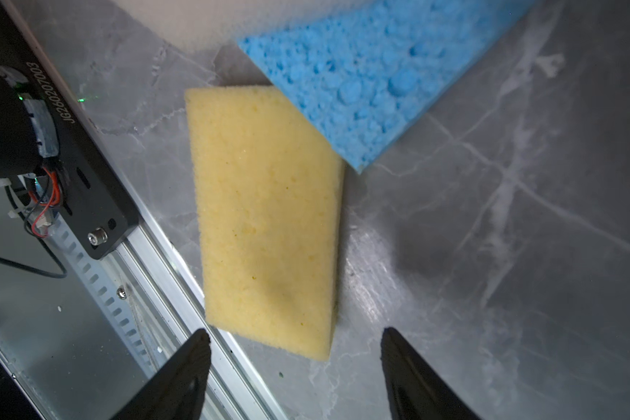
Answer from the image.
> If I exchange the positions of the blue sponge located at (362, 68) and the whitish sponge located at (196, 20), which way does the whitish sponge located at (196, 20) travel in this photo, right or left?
Right
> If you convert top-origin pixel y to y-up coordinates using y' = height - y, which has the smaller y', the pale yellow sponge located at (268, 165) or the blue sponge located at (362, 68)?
The pale yellow sponge
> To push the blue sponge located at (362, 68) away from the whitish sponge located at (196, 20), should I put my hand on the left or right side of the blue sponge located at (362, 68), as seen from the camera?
Left
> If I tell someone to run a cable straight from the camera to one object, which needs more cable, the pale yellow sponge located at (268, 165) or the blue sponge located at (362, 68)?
The pale yellow sponge
